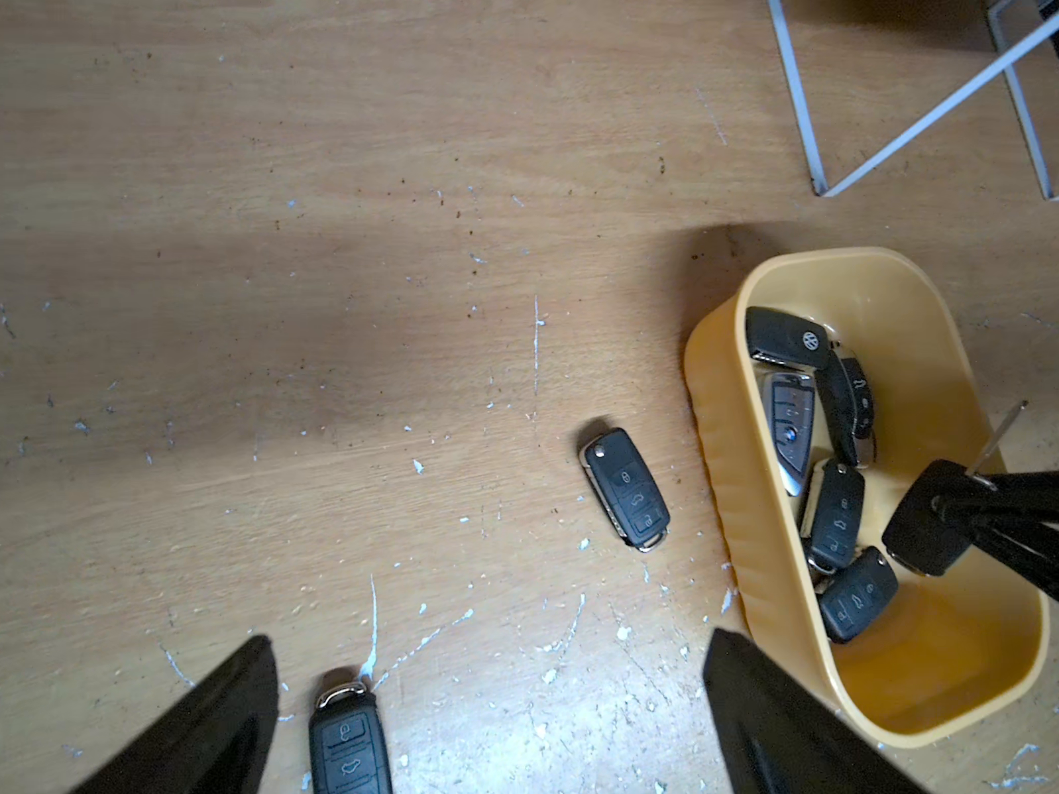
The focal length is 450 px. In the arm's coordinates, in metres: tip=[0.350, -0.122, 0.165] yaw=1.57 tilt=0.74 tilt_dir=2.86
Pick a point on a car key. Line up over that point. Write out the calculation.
Car key: pixel (930, 529)
Going straight down, the gripper lands at: (415, 571)
Offset right in the picture ~ 0.281 m
Offset up in the picture ~ 0.018 m
Picture right, in the arm's axes = (cos(yaw), sin(yaw)) = (cos(1.57), sin(1.57)) = (0.001, 1.000)
Picture up, in the arm's axes = (-sin(yaw), cos(yaw)) = (-1.000, 0.001)
Move = offset right * picture right + offset up * picture up = 0.281 * (0.001, 1.000) + 0.018 * (-1.000, 0.001) = (-0.018, 0.281) m
Goal = tip + move = (0.350, -0.122) + (-0.018, 0.281) = (0.332, 0.159) m
Length of the move = sqrt((-0.018)**2 + 0.281**2) = 0.282 m
Lined up before moving (within 0.02 m)? 0.282 >= 0.02, so no
